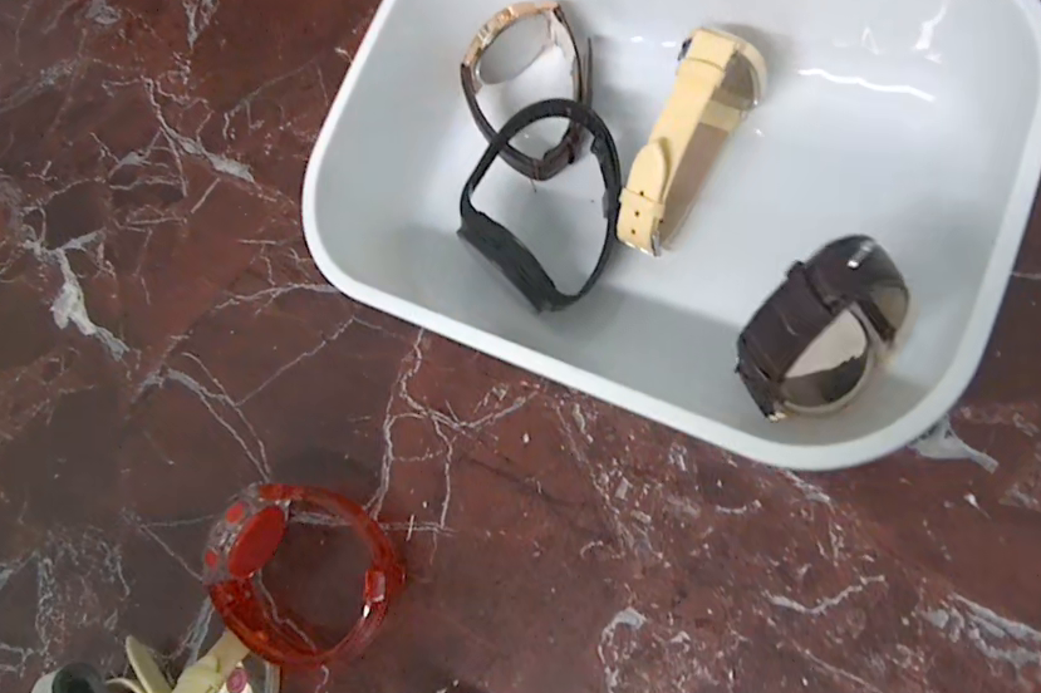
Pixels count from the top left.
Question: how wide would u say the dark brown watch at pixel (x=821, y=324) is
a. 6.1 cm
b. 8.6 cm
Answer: a

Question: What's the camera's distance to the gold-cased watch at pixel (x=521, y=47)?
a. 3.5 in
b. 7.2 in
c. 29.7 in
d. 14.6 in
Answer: d

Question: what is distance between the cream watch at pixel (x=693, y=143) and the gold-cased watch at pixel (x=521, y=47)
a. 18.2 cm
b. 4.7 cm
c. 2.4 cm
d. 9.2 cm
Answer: d

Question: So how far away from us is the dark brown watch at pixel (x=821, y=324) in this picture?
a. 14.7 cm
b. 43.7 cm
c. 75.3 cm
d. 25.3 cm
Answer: d

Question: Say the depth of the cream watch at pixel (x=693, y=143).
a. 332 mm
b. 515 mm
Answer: a

